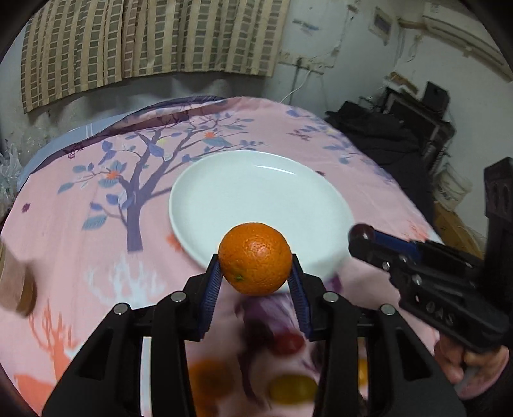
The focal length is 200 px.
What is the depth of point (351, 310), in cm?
6.6
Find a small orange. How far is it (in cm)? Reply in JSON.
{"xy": [255, 255], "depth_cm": 11.4}
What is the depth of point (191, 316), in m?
0.071
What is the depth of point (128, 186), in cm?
26.9
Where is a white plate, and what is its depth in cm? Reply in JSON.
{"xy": [225, 190], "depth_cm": 29.3}
